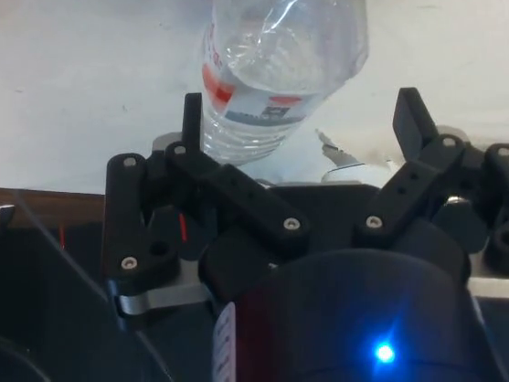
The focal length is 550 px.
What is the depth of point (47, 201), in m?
1.025
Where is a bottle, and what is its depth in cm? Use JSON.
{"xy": [283, 44], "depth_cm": 21.1}
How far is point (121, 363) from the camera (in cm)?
140.4
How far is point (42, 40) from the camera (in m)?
0.295
